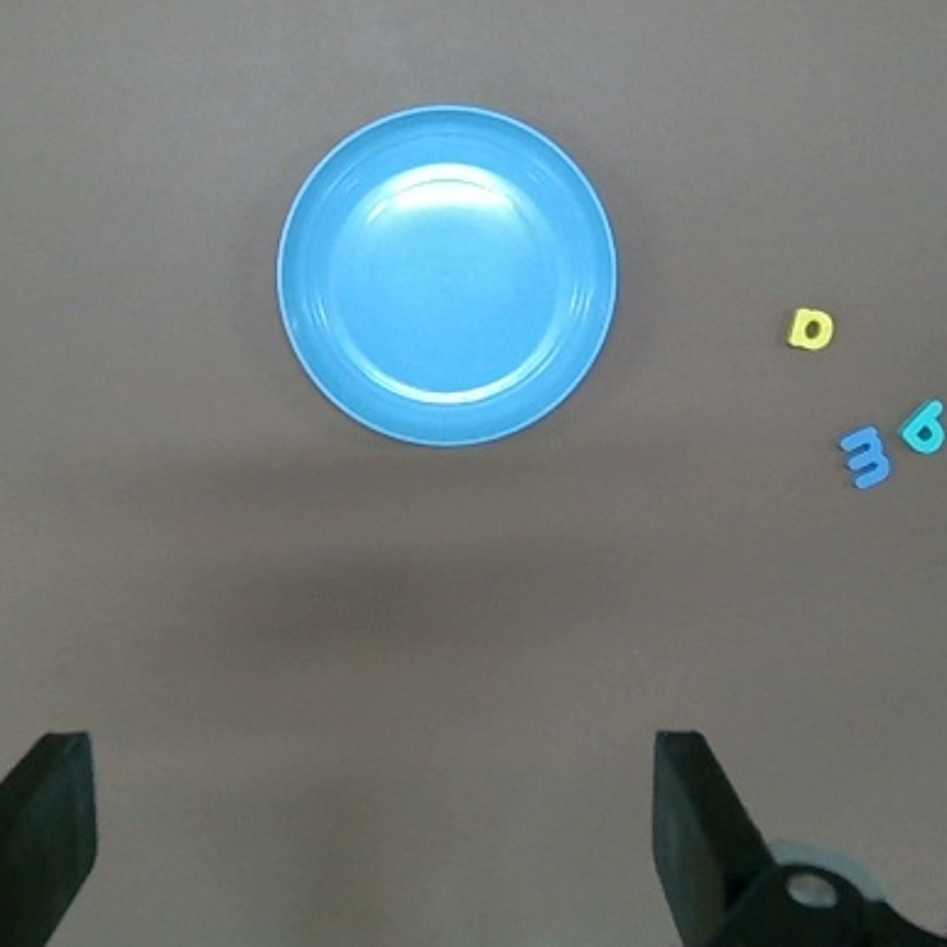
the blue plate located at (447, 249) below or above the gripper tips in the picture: above
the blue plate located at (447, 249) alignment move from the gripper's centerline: right 1.6 cm, up 11.2 cm
